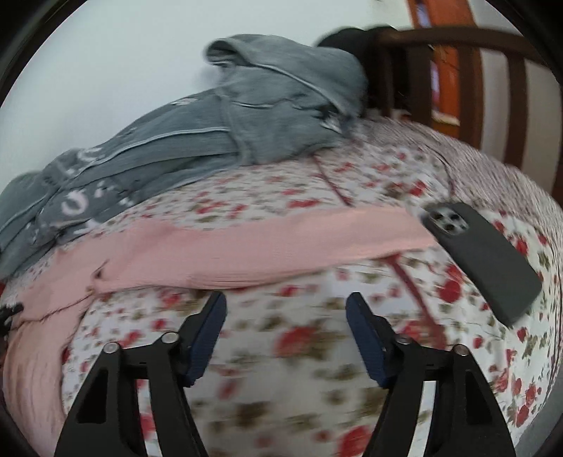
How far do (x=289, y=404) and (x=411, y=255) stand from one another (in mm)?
140

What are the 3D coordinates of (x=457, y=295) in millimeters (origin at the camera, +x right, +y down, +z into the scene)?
(123, 40, 115)

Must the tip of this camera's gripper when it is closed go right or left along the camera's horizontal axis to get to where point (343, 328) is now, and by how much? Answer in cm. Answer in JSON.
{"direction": "right", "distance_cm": 3.3}

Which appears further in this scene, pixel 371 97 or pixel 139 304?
pixel 371 97

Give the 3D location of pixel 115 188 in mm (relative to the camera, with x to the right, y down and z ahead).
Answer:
(-388, -117, 372)

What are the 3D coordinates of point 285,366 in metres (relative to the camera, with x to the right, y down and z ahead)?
(0.000, 0.069, 0.104)

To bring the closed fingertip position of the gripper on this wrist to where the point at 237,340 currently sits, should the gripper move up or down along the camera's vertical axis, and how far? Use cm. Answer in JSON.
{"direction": "down", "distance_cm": 2.7}

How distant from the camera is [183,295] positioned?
0.166m

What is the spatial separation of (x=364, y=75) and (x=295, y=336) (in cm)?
55.4

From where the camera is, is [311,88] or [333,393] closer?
[333,393]

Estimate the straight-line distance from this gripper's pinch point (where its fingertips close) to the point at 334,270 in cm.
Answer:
4.8

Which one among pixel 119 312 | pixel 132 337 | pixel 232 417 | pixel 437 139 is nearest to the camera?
pixel 232 417

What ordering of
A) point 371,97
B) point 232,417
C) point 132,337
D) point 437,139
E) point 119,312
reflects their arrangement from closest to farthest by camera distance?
point 232,417 → point 132,337 → point 119,312 → point 437,139 → point 371,97

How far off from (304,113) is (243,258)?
12.53 inches

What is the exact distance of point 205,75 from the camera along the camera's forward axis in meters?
0.562

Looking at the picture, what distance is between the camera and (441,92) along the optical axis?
0.736 meters

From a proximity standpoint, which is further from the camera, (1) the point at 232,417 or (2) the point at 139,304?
(2) the point at 139,304

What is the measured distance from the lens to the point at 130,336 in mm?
131

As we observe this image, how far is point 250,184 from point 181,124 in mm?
216

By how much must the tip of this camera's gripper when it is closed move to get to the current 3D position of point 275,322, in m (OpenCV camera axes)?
(-0.007, 0.016, 0.002)

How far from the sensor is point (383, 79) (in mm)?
395

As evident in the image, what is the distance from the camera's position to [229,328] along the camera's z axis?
0.134 m

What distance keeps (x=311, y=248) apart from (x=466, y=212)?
0.178 metres

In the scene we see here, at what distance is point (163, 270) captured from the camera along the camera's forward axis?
7.57 inches

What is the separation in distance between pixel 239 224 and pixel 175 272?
0.097 m

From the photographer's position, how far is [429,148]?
321 mm

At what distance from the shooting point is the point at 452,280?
125 mm
